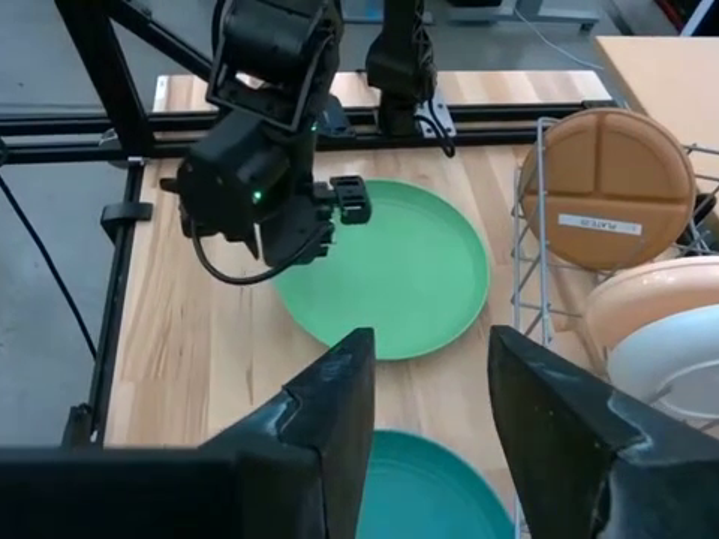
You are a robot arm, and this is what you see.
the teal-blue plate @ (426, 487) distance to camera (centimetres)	45
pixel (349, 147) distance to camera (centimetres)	72
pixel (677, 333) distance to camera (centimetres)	36
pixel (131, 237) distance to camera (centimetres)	62
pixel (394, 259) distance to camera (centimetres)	60
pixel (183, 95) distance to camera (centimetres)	75
